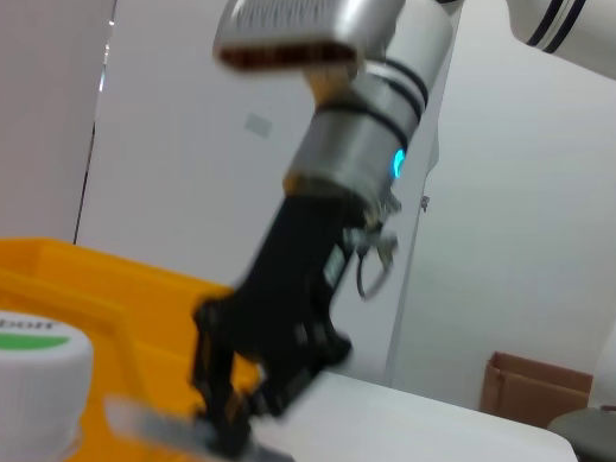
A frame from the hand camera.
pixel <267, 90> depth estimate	86.4 cm
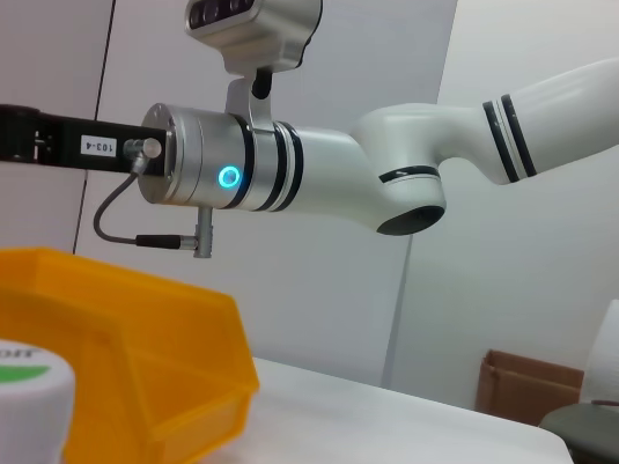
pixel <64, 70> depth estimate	80.0 cm
